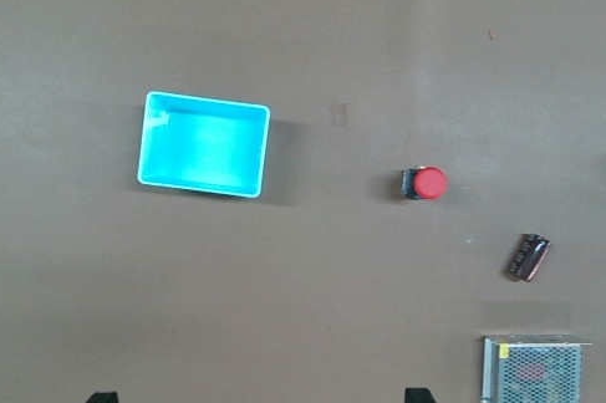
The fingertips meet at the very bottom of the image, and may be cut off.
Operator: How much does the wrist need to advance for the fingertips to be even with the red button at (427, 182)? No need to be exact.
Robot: Roughly 41cm ahead of the tips.
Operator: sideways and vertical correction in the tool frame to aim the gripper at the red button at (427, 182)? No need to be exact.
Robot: Shift 17cm to the right and 7cm up.
